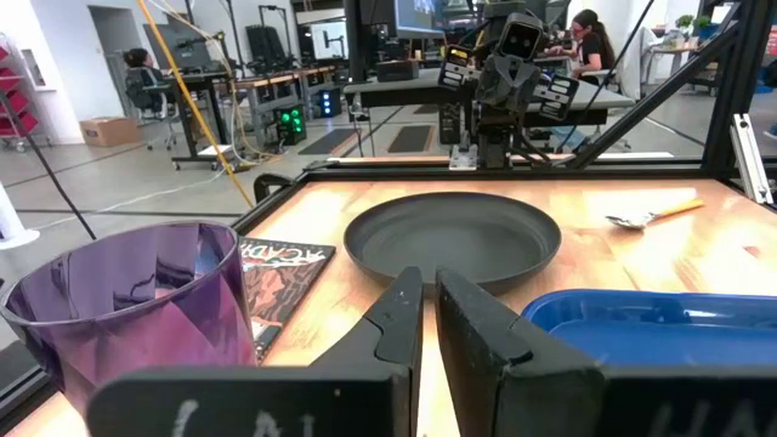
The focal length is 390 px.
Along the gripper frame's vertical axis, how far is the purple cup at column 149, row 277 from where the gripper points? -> 46 mm down
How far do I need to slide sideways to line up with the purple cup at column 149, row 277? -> 142 mm to the left
